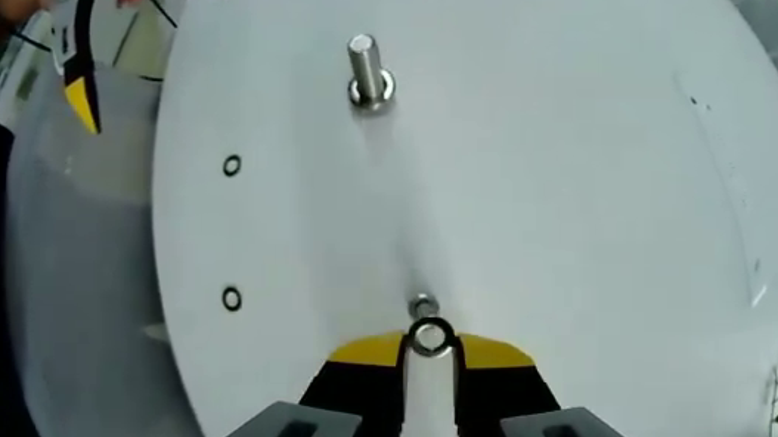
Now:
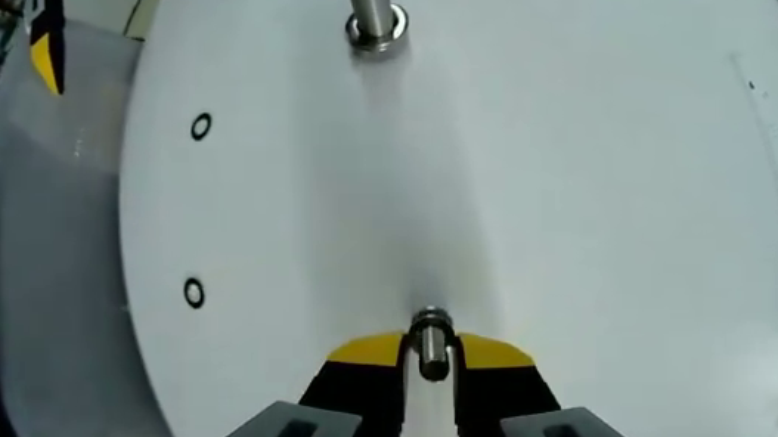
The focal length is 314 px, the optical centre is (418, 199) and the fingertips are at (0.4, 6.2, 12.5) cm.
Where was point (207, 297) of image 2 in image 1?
[244, 302]
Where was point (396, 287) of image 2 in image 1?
[396, 289]
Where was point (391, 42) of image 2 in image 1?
[383, 102]
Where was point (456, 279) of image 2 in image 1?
[449, 284]
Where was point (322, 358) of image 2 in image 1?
[323, 358]
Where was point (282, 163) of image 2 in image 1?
[302, 195]
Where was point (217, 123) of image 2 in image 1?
[245, 163]
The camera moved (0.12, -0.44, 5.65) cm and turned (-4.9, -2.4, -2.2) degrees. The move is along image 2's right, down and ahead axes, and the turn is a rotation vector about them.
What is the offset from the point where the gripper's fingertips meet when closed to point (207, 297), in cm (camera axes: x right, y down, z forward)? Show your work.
Same point in image 1: (244, 302)
Lens distortion: too large to triangulate
Depth by eye ≈ 14.5 cm
Right of the camera ≈ -12.2 cm
Down from the camera ≈ 5.6 cm
From the fingertips = (right, down, depth) - fingertips = (-12.2, 5.6, 14.5) - (0.4, 6.2, 12.5) = (-12.6, -0.6, 2.0) cm
Between the fingers? no
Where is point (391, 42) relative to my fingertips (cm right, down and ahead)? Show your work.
Same point in image 1: (383, 102)
Lens distortion: too large to triangulate
Depth by eye ≈ 15.0 cm
Right of the camera ≈ -1.4 cm
Down from the camera ≈ -8.3 cm
From the fingertips = (right, down, depth) - fingertips = (-1.4, -8.3, 15.0) - (0.4, 6.2, 12.5) = (-1.8, -14.5, 2.5) cm
Between the fingers? no
